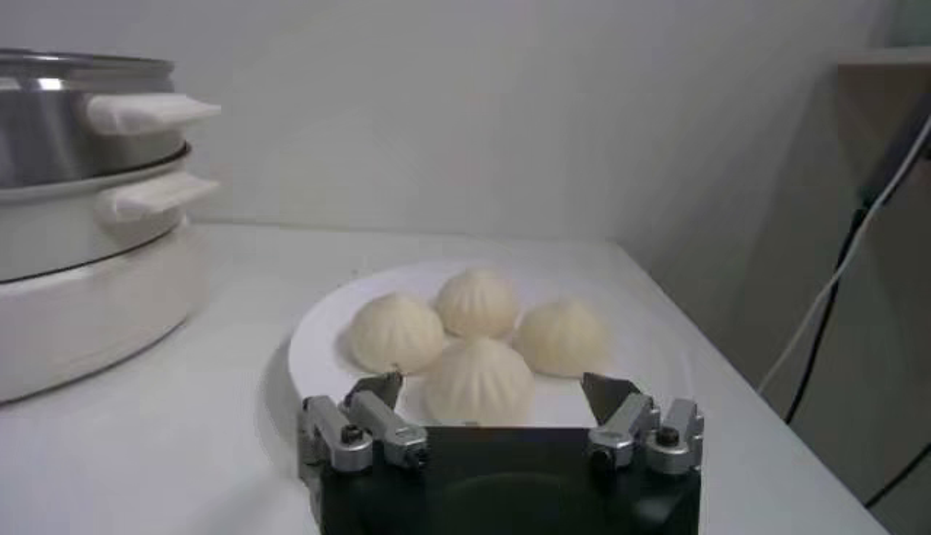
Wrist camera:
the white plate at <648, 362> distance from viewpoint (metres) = 0.390
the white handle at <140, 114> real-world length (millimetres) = 86
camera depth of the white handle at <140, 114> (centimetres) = 30.6
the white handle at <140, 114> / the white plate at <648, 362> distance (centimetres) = 41.0
